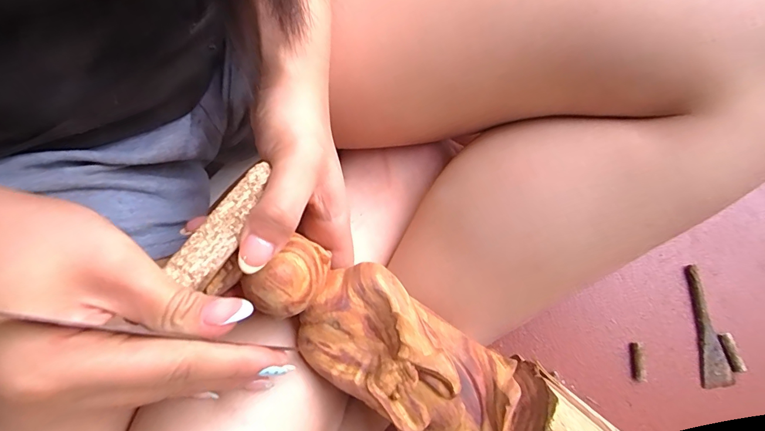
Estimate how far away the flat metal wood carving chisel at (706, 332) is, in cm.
35.6
